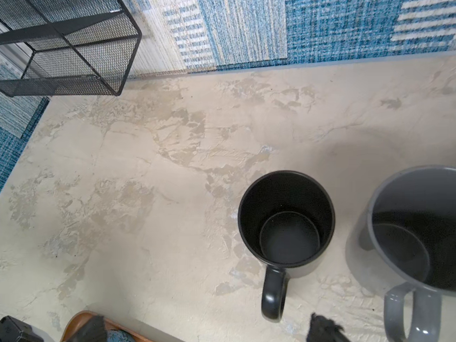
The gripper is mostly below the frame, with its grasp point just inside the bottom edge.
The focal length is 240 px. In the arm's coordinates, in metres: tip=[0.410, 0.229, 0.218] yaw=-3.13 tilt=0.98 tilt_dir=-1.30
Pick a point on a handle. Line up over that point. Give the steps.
Handle: at (275, 286)
Spot straight below the gripper: (269, 326)
Error right in the picture ≈ 0.018 m
Error up in the picture ≈ 0.030 m
Picture right, in the arm's axes = (cos(yaw), sin(yaw)) = (cos(-3.13), sin(-3.13)) = (-1.000, -0.012)
Picture up, in the arm's axes = (-sin(yaw), cos(yaw)) = (0.012, -1.000)
Move = error right · picture right + error up · picture up = 0.018 · (-1.000, -0.012) + 0.030 · (0.012, -1.000) = (-0.018, -0.030) m
Goal = tip + move = (0.410, 0.229) + (-0.018, -0.030) = (0.392, 0.199) m
Distance to move = √((-0.018)² + (-0.030)²) = 0.035 m
Already lined up (within 0.02 m)? 0.035 ≥ 0.02, so no
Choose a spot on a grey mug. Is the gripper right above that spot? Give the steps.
Grey mug: at (441, 238)
Spot straight below the gripper: (269, 326)
Error right in the picture ≈ 0.165 m
Error up in the picture ≈ 0.066 m
Picture right, in the arm's axes = (cos(yaw), sin(yaw)) = (cos(-3.13), sin(-3.13)) = (-1.000, -0.012)
Picture up, in the arm's axes = (-sin(yaw), cos(yaw)) = (0.012, -1.000)
Move = error right · picture right + error up · picture up = 0.165 · (-1.000, -0.012) + 0.066 · (0.012, -1.000) = (-0.164, -0.068) m
Goal = tip + move = (0.410, 0.229) + (-0.164, -0.068) = (0.246, 0.161) m
Distance to move = √((-0.164)² + (-0.068)²) = 0.178 m
Lined up (within 0.02 m)? 0.178 ≥ 0.02, so no
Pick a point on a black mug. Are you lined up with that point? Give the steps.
Black mug: at (287, 214)
Spot straight below the gripper: (269, 326)
Error right in the picture ≈ 0.036 m
Error up in the picture ≈ 0.117 m
Picture right, in the arm's axes = (cos(yaw), sin(yaw)) = (cos(-3.13), sin(-3.13)) = (-1.000, -0.012)
Picture up, in the arm's axes = (-sin(yaw), cos(yaw)) = (0.012, -1.000)
Move = error right · picture right + error up · picture up = 0.036 · (-1.000, -0.012) + 0.117 · (0.012, -1.000) = (-0.035, -0.117) m
Goal = tip + move = (0.410, 0.229) + (-0.035, -0.117) = (0.375, 0.112) m
Distance to move = √((-0.035)² + (-0.117)²) = 0.122 m
Lined up (within 0.02 m)? 0.122 ≥ 0.02, so no
